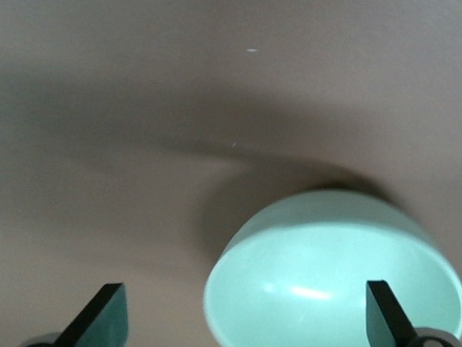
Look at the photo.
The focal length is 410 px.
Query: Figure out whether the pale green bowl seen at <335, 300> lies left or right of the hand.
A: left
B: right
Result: B
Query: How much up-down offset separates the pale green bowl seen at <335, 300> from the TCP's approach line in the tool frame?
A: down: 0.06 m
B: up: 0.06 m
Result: A
